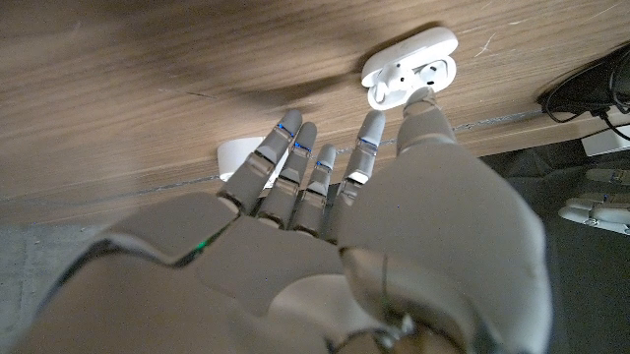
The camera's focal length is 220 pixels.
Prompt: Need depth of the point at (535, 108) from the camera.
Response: Close to 30.4 cm.

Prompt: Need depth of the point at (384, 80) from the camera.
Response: Close to 15.0 cm.

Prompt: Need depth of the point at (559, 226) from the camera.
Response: Close to 56.6 cm.

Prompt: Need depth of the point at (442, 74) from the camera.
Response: Close to 14.8 cm.

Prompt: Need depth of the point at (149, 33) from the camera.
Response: Close to 11.3 cm.

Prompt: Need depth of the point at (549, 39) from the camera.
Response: Close to 17.0 cm.

